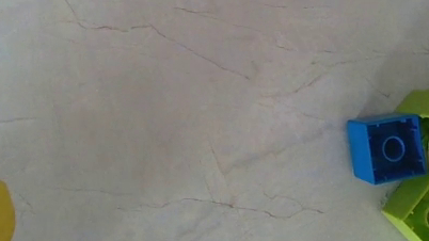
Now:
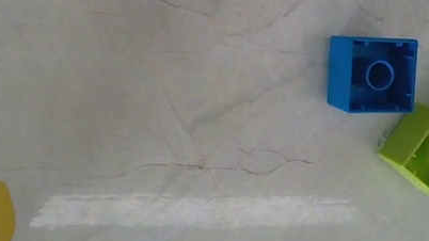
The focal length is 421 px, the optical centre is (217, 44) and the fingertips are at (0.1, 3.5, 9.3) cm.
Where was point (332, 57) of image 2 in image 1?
[351, 131]
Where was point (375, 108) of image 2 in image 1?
[394, 176]
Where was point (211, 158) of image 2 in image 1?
[240, 199]
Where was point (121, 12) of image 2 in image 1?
[180, 69]
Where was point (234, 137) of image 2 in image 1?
[260, 182]
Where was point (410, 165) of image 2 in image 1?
[408, 221]
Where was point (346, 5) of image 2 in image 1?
[358, 81]
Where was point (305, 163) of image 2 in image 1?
[319, 213]
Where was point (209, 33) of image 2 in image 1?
[248, 93]
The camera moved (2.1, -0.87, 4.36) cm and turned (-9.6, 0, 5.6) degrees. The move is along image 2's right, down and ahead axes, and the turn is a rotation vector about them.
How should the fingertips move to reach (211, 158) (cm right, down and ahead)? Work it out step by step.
Match in image 1: (240, 199)
Lens distortion: small
Corrected for the turn = (240, 199) rotated by (9.6, 0, -5.6) degrees = (250, 120)
Disparity in x = 250 - 211 = 39 px
Pixels from centre = 250 - 217 = 33 px
Depth = (focal length · move right - pixels from centre · move ahead) / disparity = (421 · 2.1 - 33 · 4.36) / 39 = (884.1 - 143.88) / 39 = 740.22 / 39 = 19.0 cm
Right of the camera = (x - centre x) · depth / focal length = (211 - 217) · 19.0 / 421 = -0.3 cm
Down from the camera = (y - centre y) · depth / focal length = (158 - 44) · 19.0 / 421 = 5.1 cm
From the fingertips = (right, down, depth) - fingertips = (-0.3, 5.1, 19.0) - (0.1, 3.5, 9.3) = (-0.4, 1.6, 9.7) cm
Between the fingers? no
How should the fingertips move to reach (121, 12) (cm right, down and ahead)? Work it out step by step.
Match in image 1: (180, 69)
Lens distortion: small
Corrected for the turn = (180, 69) rotated by (9.6, 0, -5.6) degrees = (179, 2)
Disparity in x = 179 - 121 = 58 px
Pixels from centre = 179 - 217 = -38 px
Depth = (focal length · move right - pixels from centre · move ahead) / disparity = (421 · 2.1 - (-38) · 4.36) / 58 = (884.1 - (-165.68)) / 58 = 1049.78 / 58 = 18.1 cm
Right of the camera = (x - centre x) · depth / focal length = (121 - 217) · 18.1 / 421 = -4.1 cm
Down from the camera = (y - centre y) · depth / focal length = (12 - 44) · 18.1 / 421 = -1.4 cm
From the fingertips = (right, down, depth) - fingertips = (-4.1, -1.4, 18.1) - (0.1, 3.5, 9.3) = (-4.2, -4.9, 8.8) cm
Between the fingers? no
